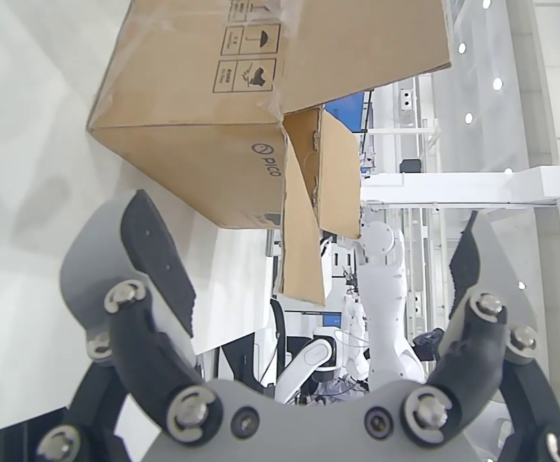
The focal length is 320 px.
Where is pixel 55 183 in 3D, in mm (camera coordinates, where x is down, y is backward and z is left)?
(-35, -243, 166)

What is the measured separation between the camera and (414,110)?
8.000 meters

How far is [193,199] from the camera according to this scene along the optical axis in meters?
0.414

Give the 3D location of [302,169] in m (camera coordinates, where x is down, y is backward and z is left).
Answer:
(-0.108, -0.549, -0.041)

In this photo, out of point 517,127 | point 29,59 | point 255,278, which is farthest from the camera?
point 517,127

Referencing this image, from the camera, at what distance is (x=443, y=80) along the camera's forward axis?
811.7 centimetres

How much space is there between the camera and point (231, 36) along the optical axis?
0.260 metres

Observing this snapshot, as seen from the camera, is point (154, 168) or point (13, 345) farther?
point (154, 168)

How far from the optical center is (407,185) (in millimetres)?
7244

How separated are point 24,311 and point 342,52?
0.285m

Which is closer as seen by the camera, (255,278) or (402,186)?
(255,278)

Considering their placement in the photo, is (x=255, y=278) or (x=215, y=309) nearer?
(x=215, y=309)

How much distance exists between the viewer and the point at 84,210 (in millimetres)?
270

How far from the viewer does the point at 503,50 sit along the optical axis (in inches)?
271.30

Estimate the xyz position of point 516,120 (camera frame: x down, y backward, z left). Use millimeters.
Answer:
(-2622, -6797, -5681)

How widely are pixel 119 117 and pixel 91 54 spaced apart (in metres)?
0.061

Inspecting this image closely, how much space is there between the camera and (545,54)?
594.0cm

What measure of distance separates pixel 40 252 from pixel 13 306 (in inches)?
1.49

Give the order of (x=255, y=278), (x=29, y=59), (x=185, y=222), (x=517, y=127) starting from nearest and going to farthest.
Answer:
(x=29, y=59) → (x=185, y=222) → (x=255, y=278) → (x=517, y=127)

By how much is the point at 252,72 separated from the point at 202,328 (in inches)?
14.87

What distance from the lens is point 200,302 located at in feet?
1.598

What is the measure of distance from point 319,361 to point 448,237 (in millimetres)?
7768

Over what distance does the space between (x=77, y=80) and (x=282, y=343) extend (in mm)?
2256
